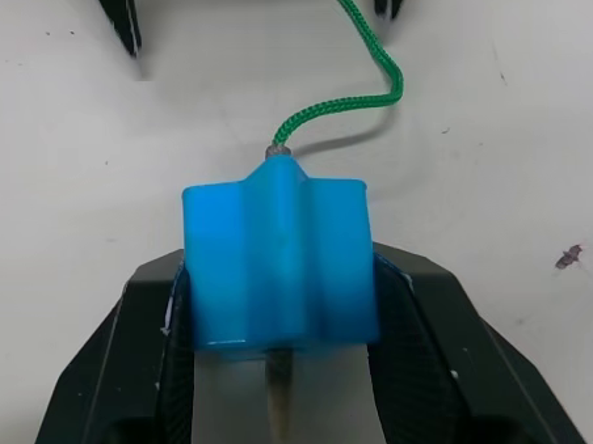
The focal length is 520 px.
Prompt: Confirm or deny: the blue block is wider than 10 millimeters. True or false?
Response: True.

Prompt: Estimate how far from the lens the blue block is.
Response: Roughly 77 millimeters.

